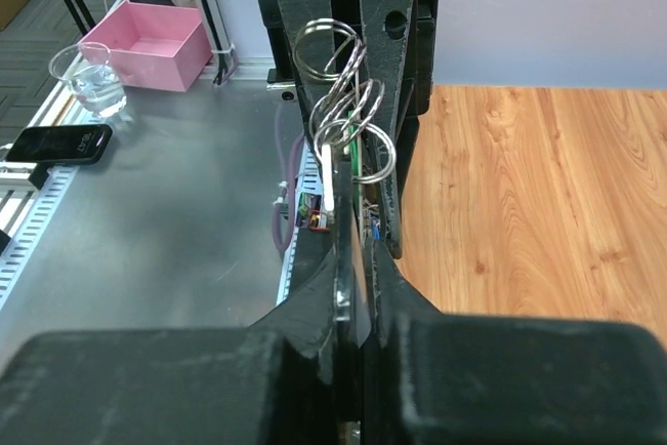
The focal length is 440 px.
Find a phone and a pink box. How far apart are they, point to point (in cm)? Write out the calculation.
Phone: at (65, 145), depth ≈ 67.0 cm
Pink box: at (153, 35), depth ≈ 83.5 cm
Offset in the image plane ≈ 23.6 cm
Depth offset = 83.5 - 67.0 = 16.5 cm
Total distance = sqrt(offset in the image plane^2 + depth offset^2) = sqrt(23.6^2 + 16.5^2) = 28.8 cm
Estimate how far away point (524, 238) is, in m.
0.572
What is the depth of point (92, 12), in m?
1.563
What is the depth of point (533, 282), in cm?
53.5
